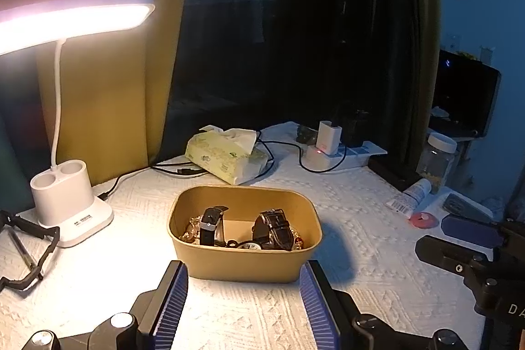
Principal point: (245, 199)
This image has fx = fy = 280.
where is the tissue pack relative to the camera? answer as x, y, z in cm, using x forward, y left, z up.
(44.3, 2.3, 5.5)

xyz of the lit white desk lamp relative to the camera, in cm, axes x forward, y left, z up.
(33.8, 23.9, -2.5)

